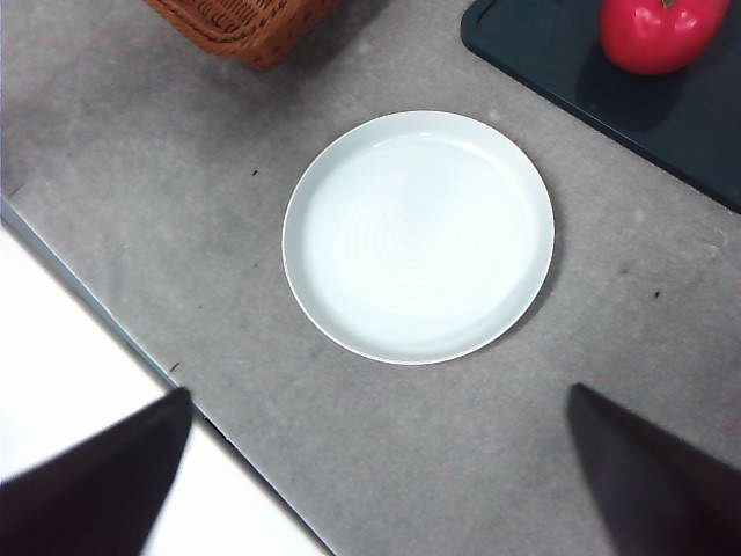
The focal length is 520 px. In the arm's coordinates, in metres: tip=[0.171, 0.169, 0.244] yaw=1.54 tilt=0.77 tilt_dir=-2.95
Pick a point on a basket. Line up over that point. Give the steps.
Basket: at (256, 31)
Where the gripper would land: (451, 451)
Offset right in the image: about -0.121 m
Offset up in the image: about 0.278 m
Image right, in the arm's axes = (cos(yaw), sin(yaw)) = (cos(1.54), sin(1.54)) = (0.031, 1.000)
Image up, in the arm's axes = (-sin(yaw), cos(yaw)) = (-1.000, 0.031)
Move = offset right * image right + offset up * image up = -0.121 * (0.031, 1.000) + 0.278 * (-1.000, 0.031) = (-0.282, -0.112) m
Target = tip + move = (0.171, 0.169) + (-0.282, -0.112) = (-0.111, 0.057) m
Distance to move = sqrt((-0.282)^2 + (-0.112)^2) = 0.303 m
Already lined up (within 0.02 m)? 0.303 >= 0.02, so no
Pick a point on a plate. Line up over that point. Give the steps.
Plate: at (418, 225)
Where the gripper would land: (451, 451)
Offset right in the image: about -0.017 m
Offset up in the image: about 0.153 m
Image right, in the arm's axes = (cos(yaw), sin(yaw)) = (cos(1.54), sin(1.54)) = (0.031, 1.000)
Image up, in the arm's axes = (-sin(yaw), cos(yaw)) = (-1.000, 0.031)
Move = offset right * image right + offset up * image up = -0.017 * (0.031, 1.000) + 0.153 * (-1.000, 0.031) = (-0.154, -0.012) m
Target = tip + move = (0.171, 0.169) + (-0.154, -0.012) = (0.017, 0.157) m
Distance to move = sqrt((-0.154)^2 + (-0.012)^2) = 0.154 m
Already lined up (within 0.02 m)? 0.154 >= 0.02, so no
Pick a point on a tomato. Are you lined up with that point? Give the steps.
Tomato: at (650, 37)
Where the gripper would land: (451, 451)
Offset right in the image: about 0.139 m
Offset up in the image: about 0.244 m
Image right, in the arm's axes = (cos(yaw), sin(yaw)) = (cos(1.54), sin(1.54)) = (0.031, 1.000)
Image up, in the arm's axes = (-sin(yaw), cos(yaw)) = (-1.000, 0.031)
Move = offset right * image right + offset up * image up = 0.139 * (0.031, 1.000) + 0.244 * (-1.000, 0.031) = (-0.240, 0.147) m
Target = tip + move = (0.171, 0.169) + (-0.240, 0.147) = (-0.069, 0.316) m
Distance to move = sqrt((-0.240)^2 + 0.147^2) = 0.281 m
Lined up (within 0.02 m)? 0.281 >= 0.02, so no
